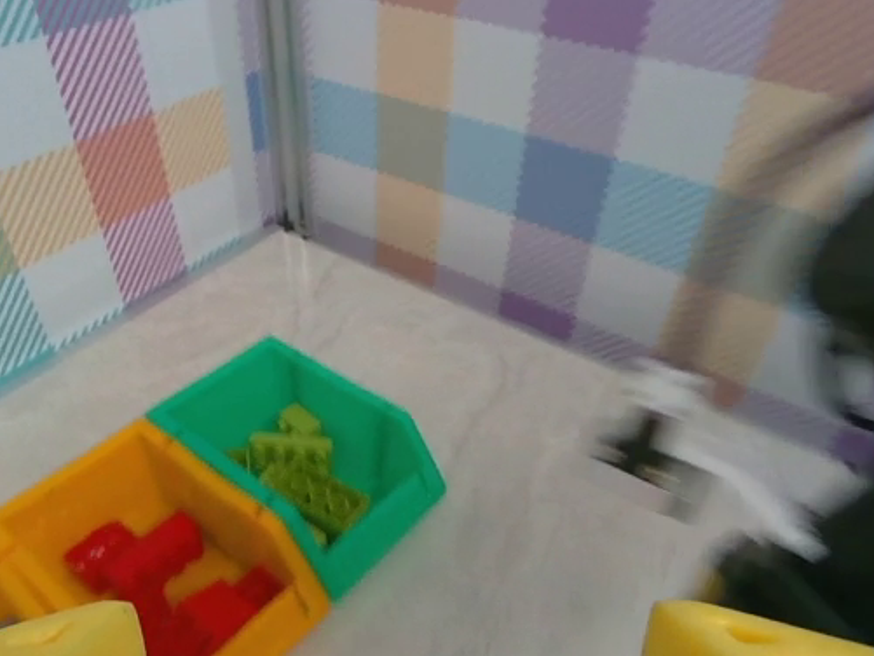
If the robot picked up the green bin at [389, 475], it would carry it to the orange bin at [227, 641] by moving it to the left in the frame.
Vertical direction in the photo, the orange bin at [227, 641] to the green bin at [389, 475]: up.
